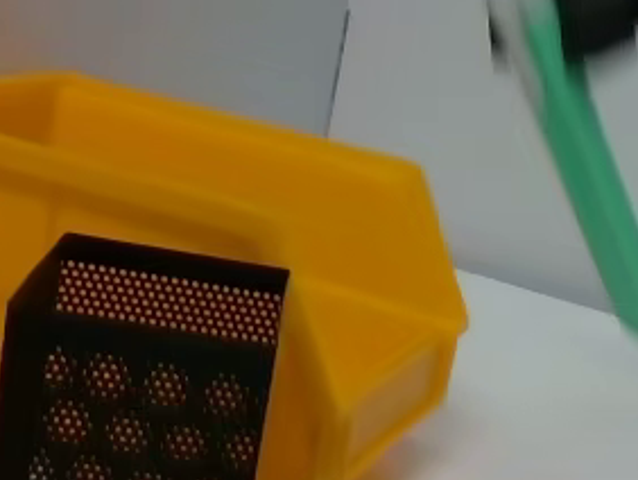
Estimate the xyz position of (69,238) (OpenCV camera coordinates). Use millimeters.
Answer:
(-77, -1, 434)

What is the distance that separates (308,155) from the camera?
59.3 centimetres

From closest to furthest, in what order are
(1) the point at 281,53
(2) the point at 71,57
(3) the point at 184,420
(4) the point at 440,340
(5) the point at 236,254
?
1. (3) the point at 184,420
2. (5) the point at 236,254
3. (4) the point at 440,340
4. (2) the point at 71,57
5. (1) the point at 281,53

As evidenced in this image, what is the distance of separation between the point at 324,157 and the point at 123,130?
0.320 feet

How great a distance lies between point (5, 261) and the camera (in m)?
0.51

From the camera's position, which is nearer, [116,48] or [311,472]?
[311,472]

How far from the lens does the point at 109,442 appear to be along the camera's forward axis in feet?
1.24

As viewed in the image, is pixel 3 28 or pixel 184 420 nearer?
pixel 184 420

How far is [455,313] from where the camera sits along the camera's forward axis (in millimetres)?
585

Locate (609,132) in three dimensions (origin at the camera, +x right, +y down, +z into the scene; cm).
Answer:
(18.5, -6.8, 86.5)

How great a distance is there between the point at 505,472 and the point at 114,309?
0.23 m

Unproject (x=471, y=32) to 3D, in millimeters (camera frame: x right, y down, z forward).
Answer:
(99, -134, 884)

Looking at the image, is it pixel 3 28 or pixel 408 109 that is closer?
pixel 3 28

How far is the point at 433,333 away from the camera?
0.56m

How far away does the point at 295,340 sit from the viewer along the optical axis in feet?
1.50

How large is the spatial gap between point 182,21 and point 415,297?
0.23 meters

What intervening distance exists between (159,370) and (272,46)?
484 mm

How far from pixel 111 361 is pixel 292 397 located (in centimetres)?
10.7

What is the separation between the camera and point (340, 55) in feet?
3.01

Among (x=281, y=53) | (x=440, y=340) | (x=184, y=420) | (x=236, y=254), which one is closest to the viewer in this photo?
(x=184, y=420)

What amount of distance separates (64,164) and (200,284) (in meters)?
0.08

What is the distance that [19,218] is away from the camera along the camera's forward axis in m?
0.51

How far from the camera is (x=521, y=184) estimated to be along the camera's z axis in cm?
89.3
